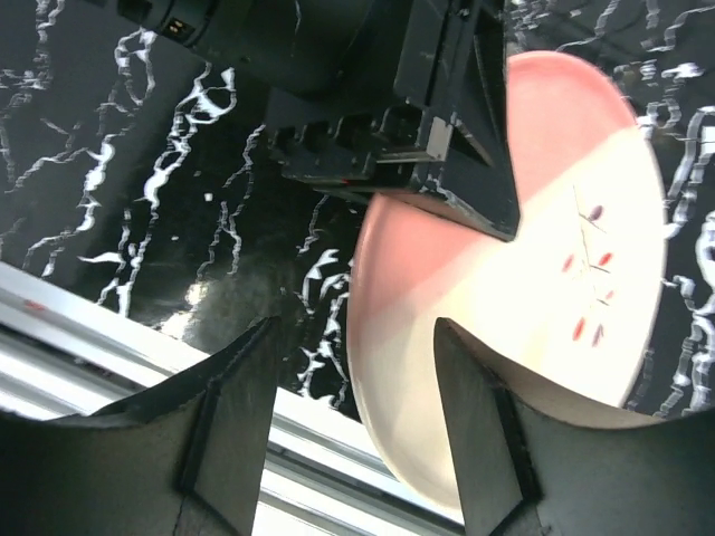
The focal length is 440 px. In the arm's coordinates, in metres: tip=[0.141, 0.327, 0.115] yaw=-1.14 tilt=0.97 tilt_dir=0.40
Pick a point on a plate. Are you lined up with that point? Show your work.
Plate: pixel (562, 298)
Going straight down, the gripper lands at: (356, 329)
Error right in the image ≈ 0.106 m
Error up in the image ≈ 0.014 m
Image right, in the arm's axes = (cos(yaw), sin(yaw)) = (cos(-1.14), sin(-1.14)) = (0.418, -0.909)
Image up, in the arm's axes = (-sin(yaw), cos(yaw)) = (0.909, 0.418)
Move = error right × image right + error up × image up = 0.106 × (0.418, -0.909) + 0.014 × (0.909, 0.418) = (0.057, -0.091) m
Target = tip + move = (0.141, 0.327) + (0.057, -0.091) = (0.198, 0.236) m
Distance to move = √(0.057² + (-0.091)²) = 0.107 m
Lined up (within 0.02 m)? 0.107 ≥ 0.02, so no
